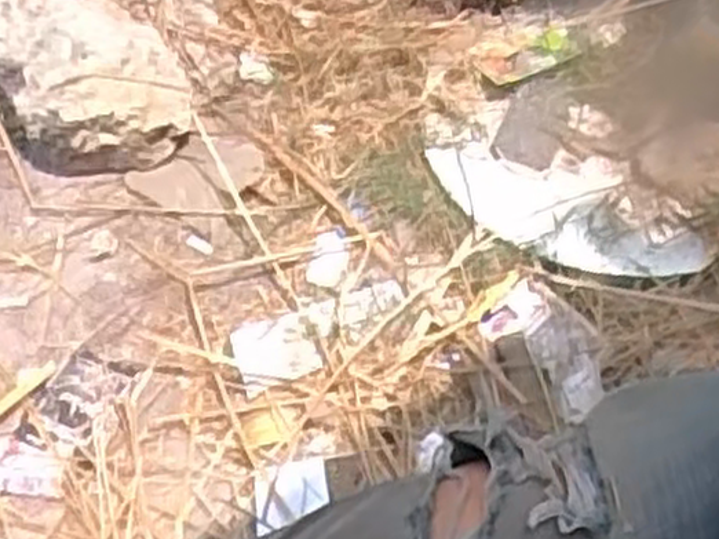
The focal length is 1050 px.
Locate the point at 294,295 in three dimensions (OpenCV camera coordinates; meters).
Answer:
(-0.057, 0.021, 0.937)

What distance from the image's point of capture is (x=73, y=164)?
3.345 feet

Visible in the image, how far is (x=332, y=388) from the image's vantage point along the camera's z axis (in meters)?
0.856

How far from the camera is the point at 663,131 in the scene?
0.937 metres

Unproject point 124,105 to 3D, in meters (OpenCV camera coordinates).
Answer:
(-0.217, -0.153, 0.975)

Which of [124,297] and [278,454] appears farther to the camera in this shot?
[124,297]

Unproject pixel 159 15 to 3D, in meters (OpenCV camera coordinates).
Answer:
(-0.212, -0.269, 1.105)

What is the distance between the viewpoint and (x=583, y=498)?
430 mm

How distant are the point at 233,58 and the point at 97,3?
5.92 inches

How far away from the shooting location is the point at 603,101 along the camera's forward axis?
39.00 inches

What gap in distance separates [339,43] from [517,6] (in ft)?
0.623

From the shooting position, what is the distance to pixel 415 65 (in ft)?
3.455

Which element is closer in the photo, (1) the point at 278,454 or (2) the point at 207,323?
(1) the point at 278,454

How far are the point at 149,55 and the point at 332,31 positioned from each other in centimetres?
19.8

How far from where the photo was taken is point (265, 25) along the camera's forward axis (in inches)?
44.85

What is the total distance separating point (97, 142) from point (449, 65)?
0.353m

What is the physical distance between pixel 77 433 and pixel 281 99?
38.4 centimetres

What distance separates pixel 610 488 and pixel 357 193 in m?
0.582

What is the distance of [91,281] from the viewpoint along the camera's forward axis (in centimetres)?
96.2

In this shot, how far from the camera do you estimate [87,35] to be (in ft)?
3.351
